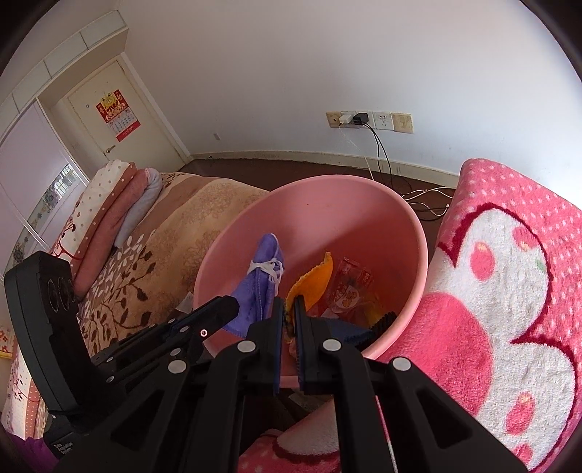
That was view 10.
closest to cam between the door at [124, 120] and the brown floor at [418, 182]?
the brown floor
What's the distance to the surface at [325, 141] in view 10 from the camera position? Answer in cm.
112.2 centimeters
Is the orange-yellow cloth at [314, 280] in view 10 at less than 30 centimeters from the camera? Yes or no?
yes
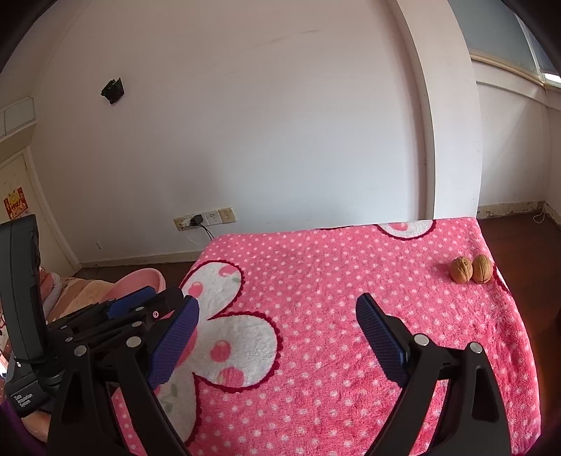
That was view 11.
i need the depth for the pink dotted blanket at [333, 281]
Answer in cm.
28.4 centimeters
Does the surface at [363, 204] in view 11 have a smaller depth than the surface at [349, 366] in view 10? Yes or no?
no
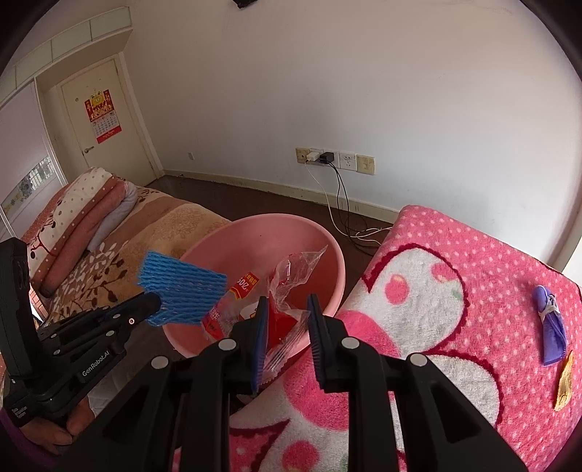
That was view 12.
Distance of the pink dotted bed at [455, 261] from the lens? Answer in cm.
21.4 centimeters
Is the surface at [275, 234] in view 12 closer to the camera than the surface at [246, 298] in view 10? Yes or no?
no
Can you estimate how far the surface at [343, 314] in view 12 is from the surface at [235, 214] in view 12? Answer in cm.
130.0 centimeters
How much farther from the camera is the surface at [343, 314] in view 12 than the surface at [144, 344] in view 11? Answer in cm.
13.4 centimeters
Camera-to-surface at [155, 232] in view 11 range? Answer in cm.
134.6 centimeters
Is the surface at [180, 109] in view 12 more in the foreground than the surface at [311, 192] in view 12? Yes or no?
no
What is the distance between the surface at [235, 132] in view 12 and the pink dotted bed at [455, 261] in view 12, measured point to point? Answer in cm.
144.0 centimeters
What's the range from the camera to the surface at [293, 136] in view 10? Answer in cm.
124.7 centimeters
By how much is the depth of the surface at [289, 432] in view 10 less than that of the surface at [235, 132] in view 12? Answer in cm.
116.3 centimeters
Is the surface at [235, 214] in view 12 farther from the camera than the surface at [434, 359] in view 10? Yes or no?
yes
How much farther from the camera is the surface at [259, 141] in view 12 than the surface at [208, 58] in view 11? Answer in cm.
55.7 centimeters
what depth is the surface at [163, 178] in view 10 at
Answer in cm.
58.9 centimeters
